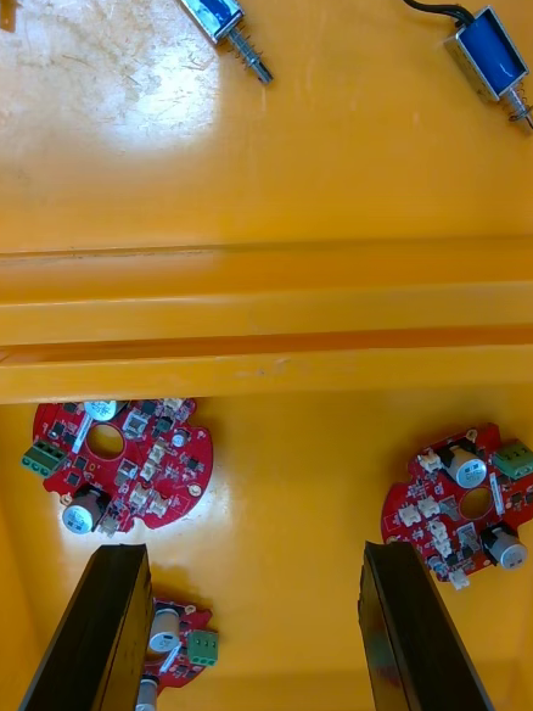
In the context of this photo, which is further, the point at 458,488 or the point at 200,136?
the point at 458,488

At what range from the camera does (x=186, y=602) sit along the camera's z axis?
0.29m

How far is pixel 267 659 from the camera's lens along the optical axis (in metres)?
0.31

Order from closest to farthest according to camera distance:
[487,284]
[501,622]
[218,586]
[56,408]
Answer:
[487,284] < [56,408] < [218,586] < [501,622]

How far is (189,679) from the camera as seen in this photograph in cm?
30.7

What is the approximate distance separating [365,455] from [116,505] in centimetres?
13.1

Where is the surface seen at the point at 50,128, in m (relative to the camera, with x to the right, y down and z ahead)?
(-0.089, -0.093, 0.189)

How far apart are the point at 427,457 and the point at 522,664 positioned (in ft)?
0.60

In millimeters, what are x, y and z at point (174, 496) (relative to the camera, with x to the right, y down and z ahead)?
(-46, 70, 240)

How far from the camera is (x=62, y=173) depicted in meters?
0.20

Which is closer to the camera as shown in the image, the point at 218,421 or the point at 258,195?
the point at 258,195

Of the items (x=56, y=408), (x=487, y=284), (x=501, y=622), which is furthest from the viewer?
(x=501, y=622)

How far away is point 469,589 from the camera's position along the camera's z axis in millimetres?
292

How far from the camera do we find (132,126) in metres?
0.19

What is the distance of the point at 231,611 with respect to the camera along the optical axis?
29.1 centimetres

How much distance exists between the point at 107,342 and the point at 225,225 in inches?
3.09

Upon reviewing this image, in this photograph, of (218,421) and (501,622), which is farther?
(501,622)

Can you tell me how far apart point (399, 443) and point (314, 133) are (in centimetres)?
15.7

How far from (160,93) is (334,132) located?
0.07 metres

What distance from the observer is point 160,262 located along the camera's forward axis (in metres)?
0.20

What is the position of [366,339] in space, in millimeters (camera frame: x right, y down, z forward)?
(34, -6, 164)

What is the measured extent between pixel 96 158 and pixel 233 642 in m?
0.28

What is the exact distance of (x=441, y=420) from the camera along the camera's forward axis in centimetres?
24.6
